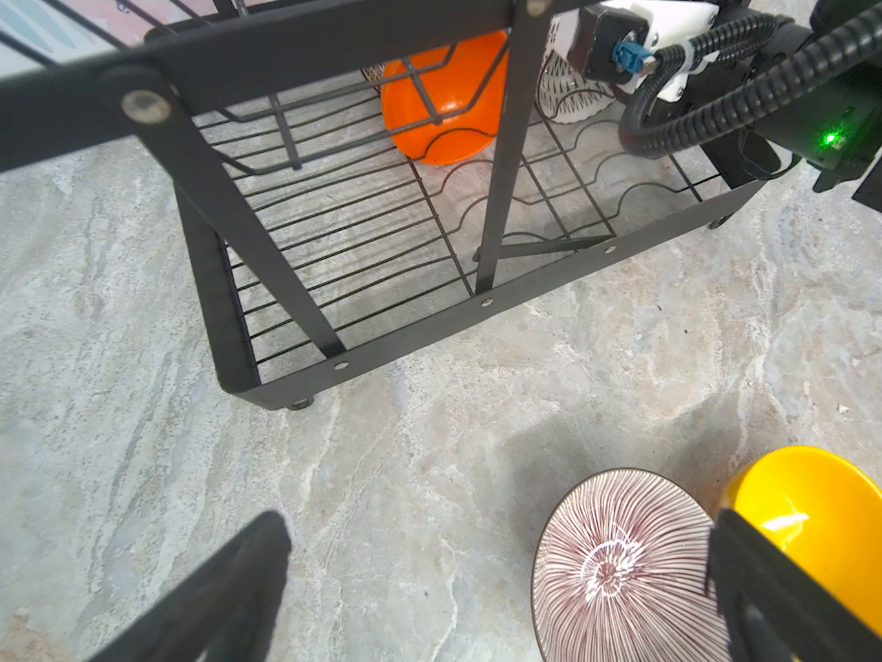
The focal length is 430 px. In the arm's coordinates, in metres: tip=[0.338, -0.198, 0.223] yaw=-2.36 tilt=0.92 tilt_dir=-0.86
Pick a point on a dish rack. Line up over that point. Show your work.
Dish rack: pixel (356, 251)
Where the gripper would land: (467, 517)
Gap right in the image ≈ -0.093 m
Gap up in the image ≈ 0.178 m
Image right, in the arm's axes = (cos(yaw), sin(yaw)) = (cos(-2.36), sin(-2.36)) = (-0.710, -0.704)
Image up, in the arm's axes = (-sin(yaw), cos(yaw)) = (0.704, -0.710)
Move = gap right · image right + gap up · image up = -0.093 · (-0.710, -0.704) + 0.178 · (0.704, -0.710) = (0.191, -0.061) m
Target = tip + move = (0.338, -0.198) + (0.191, -0.061) = (0.529, -0.259) m
Distance to move = √(0.191² + (-0.061)²) = 0.201 m
Lined up before the move (within 0.02 m)? 0.201 ≥ 0.02, so no
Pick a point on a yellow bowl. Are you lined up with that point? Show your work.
Yellow bowl: pixel (800, 493)
Where the gripper would land: (467, 517)
Gap right in the image ≈ 0.214 m
Gap up in the image ≈ 0.011 m
Image right, in the arm's axes = (cos(yaw), sin(yaw)) = (cos(-2.36), sin(-2.36)) = (-0.710, -0.704)
Image up, in the arm's axes = (-sin(yaw), cos(yaw)) = (0.704, -0.710)
Move = gap right · image right + gap up · image up = 0.214 · (-0.710, -0.704) + 0.011 · (0.704, -0.710) = (-0.144, -0.158) m
Target = tip + move = (0.338, -0.198) + (-0.144, -0.158) = (0.194, -0.356) m
Distance to move = √((-0.144)² + (-0.158)²) = 0.214 m
Lined up (within 0.02 m)? 0.214 ≥ 0.02, so no
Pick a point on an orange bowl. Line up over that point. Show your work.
Orange bowl: pixel (446, 143)
Where the gripper would land: (467, 517)
Gap right in the image ≈ -0.024 m
Gap up in the image ≈ 0.266 m
Image right, in the arm's axes = (cos(yaw), sin(yaw)) = (cos(-2.36), sin(-2.36)) = (-0.710, -0.704)
Image up, in the arm's axes = (-sin(yaw), cos(yaw)) = (0.704, -0.710)
Move = gap right · image right + gap up · image up = -0.024 · (-0.710, -0.704) + 0.266 · (0.704, -0.710) = (0.204, -0.172) m
Target = tip + move = (0.338, -0.198) + (0.204, -0.172) = (0.542, -0.370) m
Distance to move = √(0.204² + (-0.172)²) = 0.267 m
Lined up before the move (within 0.02 m)? 0.267 ≥ 0.02, so no
